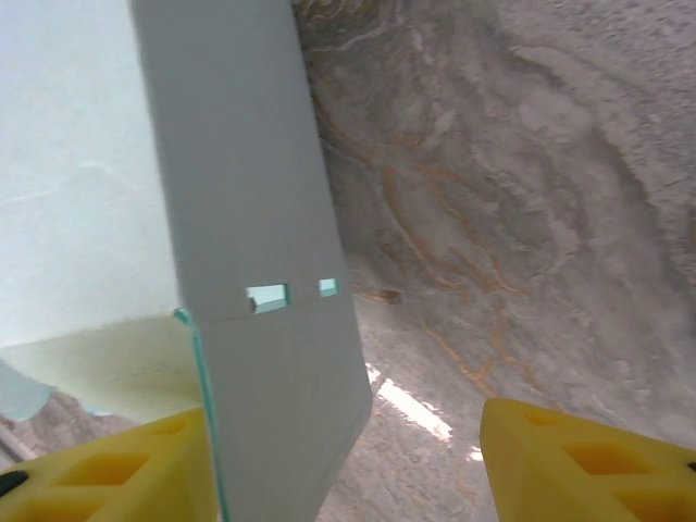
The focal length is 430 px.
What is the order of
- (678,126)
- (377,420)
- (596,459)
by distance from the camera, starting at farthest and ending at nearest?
(377,420) > (678,126) > (596,459)

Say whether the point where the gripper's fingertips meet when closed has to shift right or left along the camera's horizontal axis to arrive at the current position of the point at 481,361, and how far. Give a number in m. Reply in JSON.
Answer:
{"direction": "right", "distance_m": 0.050}

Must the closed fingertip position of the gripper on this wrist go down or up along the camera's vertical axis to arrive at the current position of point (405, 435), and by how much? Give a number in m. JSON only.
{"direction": "down", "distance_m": 0.038}

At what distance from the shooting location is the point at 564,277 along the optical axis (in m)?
0.15

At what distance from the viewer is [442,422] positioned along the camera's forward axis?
17.3 centimetres

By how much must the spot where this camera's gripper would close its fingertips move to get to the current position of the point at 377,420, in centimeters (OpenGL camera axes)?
(1.1, -3.2, -8.7)

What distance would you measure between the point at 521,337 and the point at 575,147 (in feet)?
0.23

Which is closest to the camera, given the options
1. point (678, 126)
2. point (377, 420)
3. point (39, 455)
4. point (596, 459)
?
point (596, 459)

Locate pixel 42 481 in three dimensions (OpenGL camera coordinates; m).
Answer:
(-0.045, -0.032, -0.062)

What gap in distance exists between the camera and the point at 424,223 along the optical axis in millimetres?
164

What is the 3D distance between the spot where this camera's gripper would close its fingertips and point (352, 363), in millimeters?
61

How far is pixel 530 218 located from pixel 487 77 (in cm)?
5.3

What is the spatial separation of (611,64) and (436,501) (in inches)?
7.04

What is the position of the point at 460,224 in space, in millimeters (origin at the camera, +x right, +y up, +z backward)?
(42, 14, -161)

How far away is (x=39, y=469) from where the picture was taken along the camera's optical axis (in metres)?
0.07

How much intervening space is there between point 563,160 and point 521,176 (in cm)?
1.5

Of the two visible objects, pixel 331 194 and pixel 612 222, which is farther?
pixel 331 194

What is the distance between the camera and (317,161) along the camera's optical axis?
161mm

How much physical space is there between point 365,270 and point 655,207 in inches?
4.09

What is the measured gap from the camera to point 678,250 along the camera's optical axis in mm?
142

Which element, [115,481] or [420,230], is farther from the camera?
[420,230]

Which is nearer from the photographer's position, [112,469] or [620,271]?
[112,469]

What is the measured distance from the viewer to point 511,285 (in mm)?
158

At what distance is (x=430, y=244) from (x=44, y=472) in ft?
0.44

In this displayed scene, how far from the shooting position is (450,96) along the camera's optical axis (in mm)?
156

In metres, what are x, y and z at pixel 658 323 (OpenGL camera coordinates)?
(0.108, -0.022, -0.147)

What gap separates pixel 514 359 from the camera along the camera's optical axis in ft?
0.53
